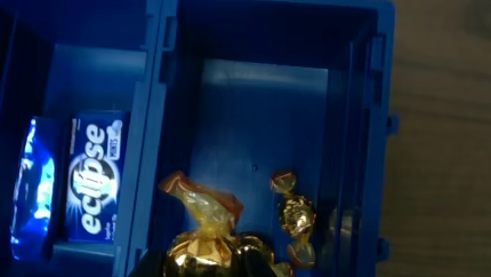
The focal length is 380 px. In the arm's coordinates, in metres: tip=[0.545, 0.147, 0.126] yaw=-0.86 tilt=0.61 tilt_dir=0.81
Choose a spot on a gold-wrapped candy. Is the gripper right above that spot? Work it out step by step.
Gold-wrapped candy: at (203, 250)
Going straight down, the gripper lands at: (211, 250)
Gap right in the picture ≈ -0.001 m
Gap up in the picture ≈ 0.002 m
Picture right, in the arm's axes = (cos(yaw), sin(yaw)) = (cos(-0.86), sin(-0.86)) = (0.652, -0.758)
Picture up, in the arm's axes = (-sin(yaw), cos(yaw)) = (0.758, 0.652)
Move = gap right · picture right + gap up · picture up = -0.001 · (0.652, -0.758) + 0.002 · (0.758, 0.652) = (0.001, 0.002) m
Goal = tip + move = (0.545, 0.147) + (0.001, 0.002) = (0.546, 0.149) m
Distance to move = √(0.001² + 0.002²) = 0.002 m
Lined up (within 0.02 m)? 0.002 < 0.02, so yes
